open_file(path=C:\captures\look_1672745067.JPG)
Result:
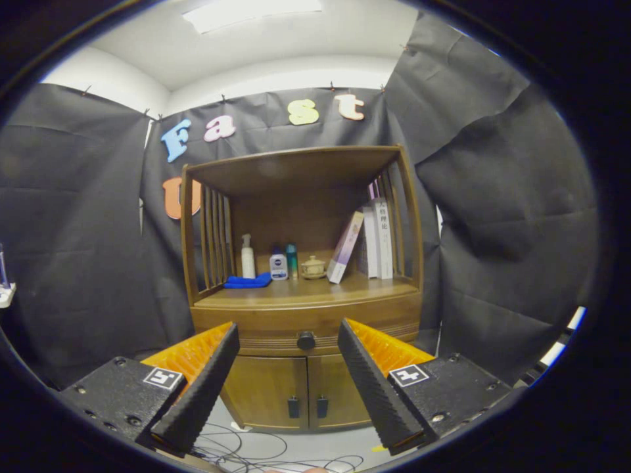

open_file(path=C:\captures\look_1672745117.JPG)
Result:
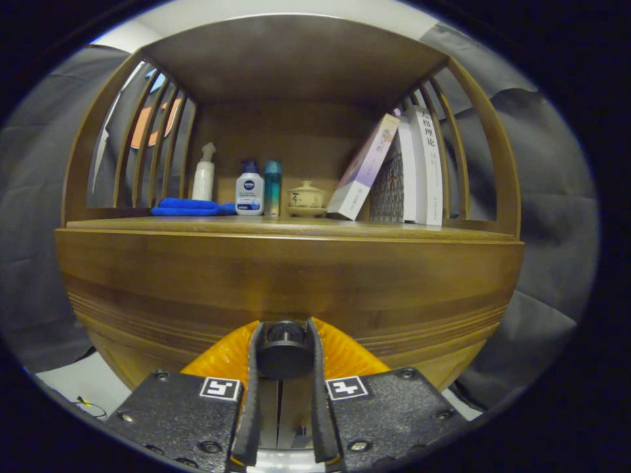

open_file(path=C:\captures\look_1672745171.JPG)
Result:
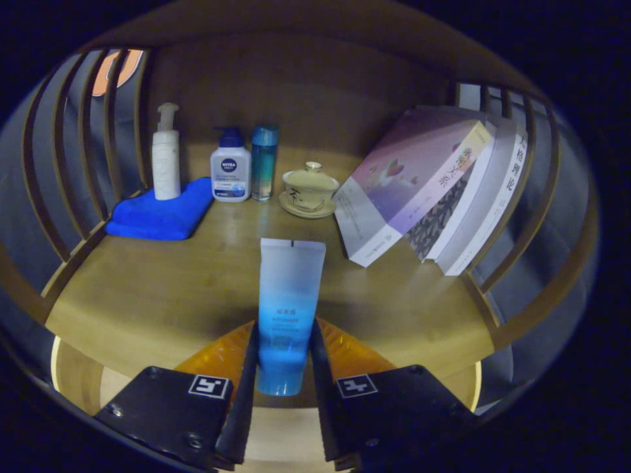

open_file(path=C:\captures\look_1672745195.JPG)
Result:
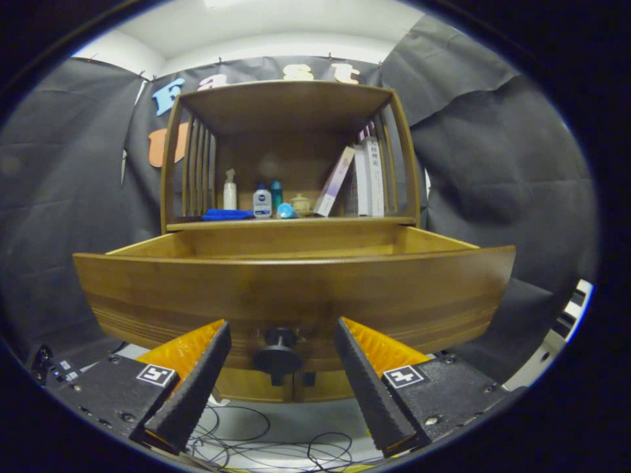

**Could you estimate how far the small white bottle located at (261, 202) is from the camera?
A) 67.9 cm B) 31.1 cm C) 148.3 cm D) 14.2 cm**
A) 67.9 cm

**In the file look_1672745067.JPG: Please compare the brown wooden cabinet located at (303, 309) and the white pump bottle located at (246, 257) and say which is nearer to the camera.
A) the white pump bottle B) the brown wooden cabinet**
B) the brown wooden cabinet

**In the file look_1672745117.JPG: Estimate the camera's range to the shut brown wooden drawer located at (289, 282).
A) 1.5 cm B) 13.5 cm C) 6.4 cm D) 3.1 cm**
B) 13.5 cm

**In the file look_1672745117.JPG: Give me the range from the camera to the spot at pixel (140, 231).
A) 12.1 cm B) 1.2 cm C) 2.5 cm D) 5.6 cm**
A) 12.1 cm

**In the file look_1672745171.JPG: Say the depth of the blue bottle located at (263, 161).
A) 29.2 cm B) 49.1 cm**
A) 29.2 cm

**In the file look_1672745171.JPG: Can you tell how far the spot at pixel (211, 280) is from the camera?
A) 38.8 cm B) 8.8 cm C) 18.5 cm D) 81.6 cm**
C) 18.5 cm

